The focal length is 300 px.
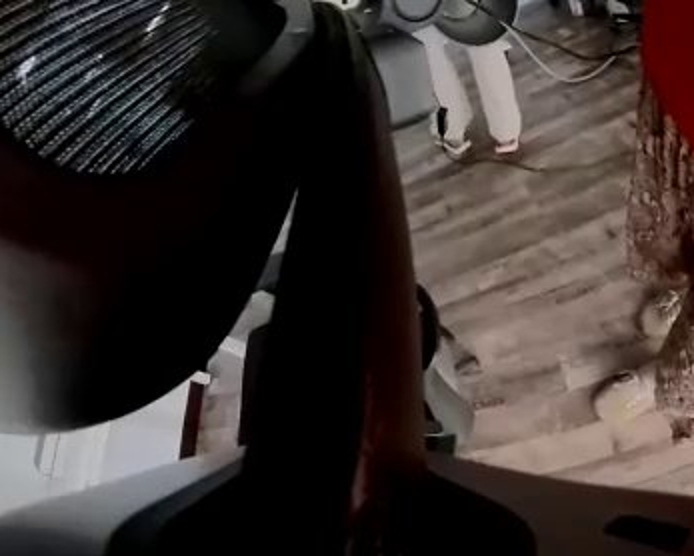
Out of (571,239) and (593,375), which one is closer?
(593,375)

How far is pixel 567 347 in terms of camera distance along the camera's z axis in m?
0.801

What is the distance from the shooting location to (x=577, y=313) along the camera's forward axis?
827 mm

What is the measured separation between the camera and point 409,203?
1.426m

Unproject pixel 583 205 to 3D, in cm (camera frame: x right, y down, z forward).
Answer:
(85.7, -27.5, 95.8)

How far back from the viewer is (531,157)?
1.164 meters

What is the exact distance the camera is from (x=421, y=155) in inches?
60.69

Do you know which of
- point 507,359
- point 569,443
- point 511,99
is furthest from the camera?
point 511,99

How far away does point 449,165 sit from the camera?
139.7 centimetres

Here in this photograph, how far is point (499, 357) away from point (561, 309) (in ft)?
0.822

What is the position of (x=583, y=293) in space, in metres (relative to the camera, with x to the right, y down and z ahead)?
(0.749, 0.035, 0.841)

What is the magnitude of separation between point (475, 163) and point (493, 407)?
1.040 metres

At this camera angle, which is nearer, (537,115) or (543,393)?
(543,393)

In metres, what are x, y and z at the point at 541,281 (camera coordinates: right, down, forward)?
(0.651, 0.002, 0.936)

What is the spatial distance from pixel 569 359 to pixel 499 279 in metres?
0.356

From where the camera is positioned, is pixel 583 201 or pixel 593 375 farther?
pixel 583 201

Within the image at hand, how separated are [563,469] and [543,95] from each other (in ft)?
5.217

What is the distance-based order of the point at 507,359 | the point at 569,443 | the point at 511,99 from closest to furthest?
the point at 569,443 → the point at 507,359 → the point at 511,99

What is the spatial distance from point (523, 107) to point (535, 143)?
0.929 ft

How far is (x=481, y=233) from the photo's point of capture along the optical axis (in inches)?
45.03

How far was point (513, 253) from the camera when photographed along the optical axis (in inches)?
40.74

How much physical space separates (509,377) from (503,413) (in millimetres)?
112

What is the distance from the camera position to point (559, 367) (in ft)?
2.588
